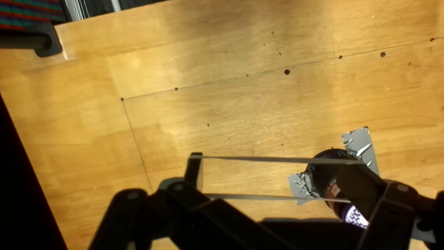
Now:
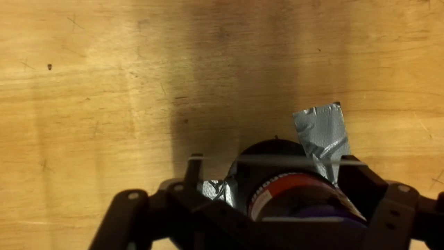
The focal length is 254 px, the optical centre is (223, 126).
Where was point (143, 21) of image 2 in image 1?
[256, 96]
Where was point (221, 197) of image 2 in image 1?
[303, 180]
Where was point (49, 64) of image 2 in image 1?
[207, 124]
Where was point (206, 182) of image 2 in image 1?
[294, 174]
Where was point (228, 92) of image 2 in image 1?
[305, 127]
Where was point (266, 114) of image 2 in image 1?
[326, 136]
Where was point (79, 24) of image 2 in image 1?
[222, 102]
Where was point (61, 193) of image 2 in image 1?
[218, 186]
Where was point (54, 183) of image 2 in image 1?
[214, 181]
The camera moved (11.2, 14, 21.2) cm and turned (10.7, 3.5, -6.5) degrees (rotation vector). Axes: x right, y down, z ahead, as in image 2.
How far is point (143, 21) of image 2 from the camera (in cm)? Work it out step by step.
In image 1: (256, 96)
Lens distortion: small
Corrected for the turn = (256, 96) rotated by (-10.7, -3.5, 6.5) degrees = (241, 147)
Parallax in y = 147 − 21 = 126 px
Pixels from centre = 147 − 126 = 21 px
Depth = (focal length × move down − pixels from centre × move ahead) ÷ parallax = (254 × 14 − 21 × 21.2) ÷ 126 = (3556 − 445.2) ÷ 126 = 3110.8 ÷ 126 = 24.7 cm
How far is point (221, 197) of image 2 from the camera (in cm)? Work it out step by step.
In image 1: (303, 180)
Lens distortion: small
Corrected for the turn = (303, 180) rotated by (-10.7, -3.5, 6.5) degrees = (281, 239)
Parallax in x = 281 − 221 = 60 px
Pixels from centre = 281 − 223 = 58 px
Depth = (focal length × move right − pixels from centre × move ahead) ÷ parallax = (254 × 11.2 − 58 × 21.2) ÷ 60 = (2844.8 − 1229.6) ÷ 60 = 1615.2 ÷ 60 = 26.9 cm
